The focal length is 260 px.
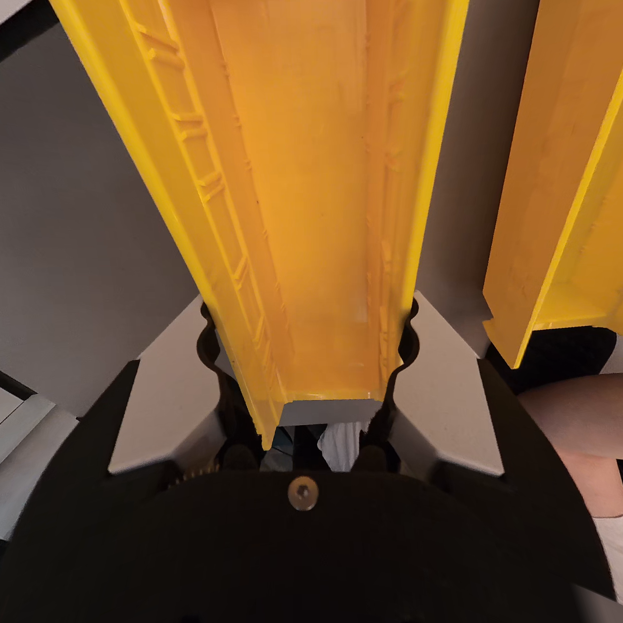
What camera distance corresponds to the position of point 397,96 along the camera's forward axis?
4.08 inches

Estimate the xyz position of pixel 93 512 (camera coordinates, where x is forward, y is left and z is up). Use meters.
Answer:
(0.051, 0.043, -0.039)

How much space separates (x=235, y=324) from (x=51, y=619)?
0.362 ft

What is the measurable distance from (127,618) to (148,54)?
145 mm

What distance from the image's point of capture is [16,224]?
0.29m

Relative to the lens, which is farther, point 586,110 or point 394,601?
point 586,110

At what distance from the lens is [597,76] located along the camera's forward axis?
0.12 metres

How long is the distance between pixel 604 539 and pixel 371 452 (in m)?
0.49

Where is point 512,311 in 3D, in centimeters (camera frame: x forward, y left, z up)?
(21.2, -16.3, 0.0)

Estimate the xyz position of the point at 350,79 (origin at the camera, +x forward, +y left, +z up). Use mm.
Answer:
(152, -23, 136)

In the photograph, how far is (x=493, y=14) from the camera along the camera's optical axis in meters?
0.16

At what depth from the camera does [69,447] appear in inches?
2.44

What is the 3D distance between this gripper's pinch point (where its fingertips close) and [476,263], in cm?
20.8

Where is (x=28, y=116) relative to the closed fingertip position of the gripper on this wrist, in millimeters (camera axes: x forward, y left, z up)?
(70, 240, 152)

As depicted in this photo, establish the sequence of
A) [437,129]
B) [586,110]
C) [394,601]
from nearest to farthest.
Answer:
1. [394,601]
2. [437,129]
3. [586,110]

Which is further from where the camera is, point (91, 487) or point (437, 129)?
point (437, 129)

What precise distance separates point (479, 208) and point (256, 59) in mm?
208

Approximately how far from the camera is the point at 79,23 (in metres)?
0.07

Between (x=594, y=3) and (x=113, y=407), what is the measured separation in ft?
0.80

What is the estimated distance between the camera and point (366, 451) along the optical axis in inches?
2.39

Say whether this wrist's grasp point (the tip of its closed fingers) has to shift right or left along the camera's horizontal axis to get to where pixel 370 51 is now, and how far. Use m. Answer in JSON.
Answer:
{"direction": "right", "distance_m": 0.031}

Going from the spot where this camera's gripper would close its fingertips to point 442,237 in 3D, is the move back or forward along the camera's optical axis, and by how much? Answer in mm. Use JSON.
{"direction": "forward", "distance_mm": 102}

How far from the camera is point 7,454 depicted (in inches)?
68.33

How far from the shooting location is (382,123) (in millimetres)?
123

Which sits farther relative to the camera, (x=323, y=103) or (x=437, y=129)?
(x=323, y=103)

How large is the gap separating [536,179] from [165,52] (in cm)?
21.1

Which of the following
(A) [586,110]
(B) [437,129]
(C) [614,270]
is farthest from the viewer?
(C) [614,270]
